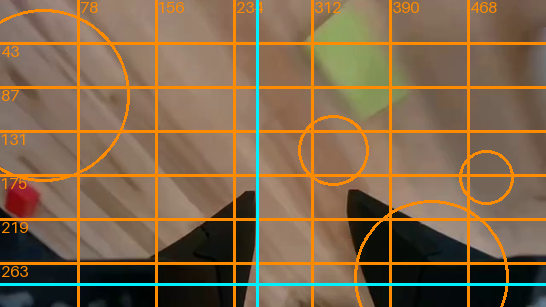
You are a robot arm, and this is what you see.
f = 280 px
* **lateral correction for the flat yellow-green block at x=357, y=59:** Right 3.5 cm.
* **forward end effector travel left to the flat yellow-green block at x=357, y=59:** 7.3 cm.
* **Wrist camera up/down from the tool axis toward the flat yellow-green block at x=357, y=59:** Up.
